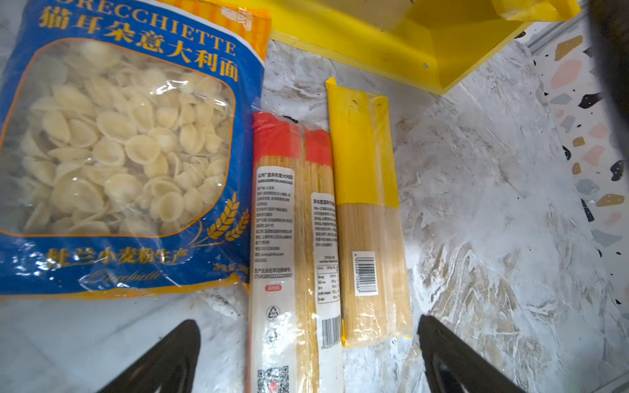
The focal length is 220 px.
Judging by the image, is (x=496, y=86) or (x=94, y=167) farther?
(x=496, y=86)

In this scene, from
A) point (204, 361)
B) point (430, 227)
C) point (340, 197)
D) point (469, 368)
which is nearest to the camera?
point (469, 368)

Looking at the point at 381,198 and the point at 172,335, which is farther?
the point at 381,198

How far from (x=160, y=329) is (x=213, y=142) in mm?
139

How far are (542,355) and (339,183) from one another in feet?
1.28

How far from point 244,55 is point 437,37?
13.83 inches

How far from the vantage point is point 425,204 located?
303 millimetres

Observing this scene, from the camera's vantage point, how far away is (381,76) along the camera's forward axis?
0.33 metres

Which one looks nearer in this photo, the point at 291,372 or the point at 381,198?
the point at 291,372

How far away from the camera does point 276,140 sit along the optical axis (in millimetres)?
201

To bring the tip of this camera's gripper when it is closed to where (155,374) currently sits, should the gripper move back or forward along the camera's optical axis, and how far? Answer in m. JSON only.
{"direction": "back", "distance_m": 0.026}

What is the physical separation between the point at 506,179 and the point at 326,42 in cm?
38.1

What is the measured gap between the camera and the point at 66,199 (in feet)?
0.45

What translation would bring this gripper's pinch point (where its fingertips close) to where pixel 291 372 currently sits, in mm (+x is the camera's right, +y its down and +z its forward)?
(-13, 66, 72)

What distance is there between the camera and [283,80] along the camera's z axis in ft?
0.86

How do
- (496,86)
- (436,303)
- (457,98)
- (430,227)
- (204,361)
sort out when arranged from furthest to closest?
(496,86), (457,98), (430,227), (436,303), (204,361)

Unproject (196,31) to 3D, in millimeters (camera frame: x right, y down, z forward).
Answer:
(-92, -133, 178)

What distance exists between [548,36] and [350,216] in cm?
82.1

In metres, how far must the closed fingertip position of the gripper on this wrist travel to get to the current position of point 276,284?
0.09

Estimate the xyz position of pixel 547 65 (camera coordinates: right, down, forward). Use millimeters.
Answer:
(647, -362, 602)

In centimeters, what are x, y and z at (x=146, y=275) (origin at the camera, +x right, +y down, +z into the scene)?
(-11.3, 4.4, 15.2)

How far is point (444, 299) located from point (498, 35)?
33.2 cm

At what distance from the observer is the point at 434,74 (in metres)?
0.36

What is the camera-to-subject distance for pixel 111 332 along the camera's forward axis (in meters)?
0.16

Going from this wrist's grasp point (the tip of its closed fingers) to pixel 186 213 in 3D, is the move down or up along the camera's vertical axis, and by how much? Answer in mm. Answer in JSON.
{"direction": "up", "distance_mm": 47}

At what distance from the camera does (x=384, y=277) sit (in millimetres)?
217

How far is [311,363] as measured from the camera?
17.2cm
